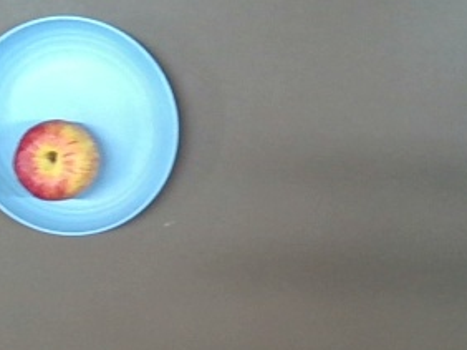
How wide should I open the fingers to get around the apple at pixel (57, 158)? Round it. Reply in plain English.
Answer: From the image, the width of the apple at pixel (57, 158) is estimated at 7 centimetres.
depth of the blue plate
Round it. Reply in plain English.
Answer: Along the camera's viewing axis, the blue plate is 59 centimetres out.
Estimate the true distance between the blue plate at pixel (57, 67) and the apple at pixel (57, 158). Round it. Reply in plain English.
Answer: The direct distance between the blue plate at pixel (57, 67) and the apple at pixel (57, 158) works out to 10 centimetres.
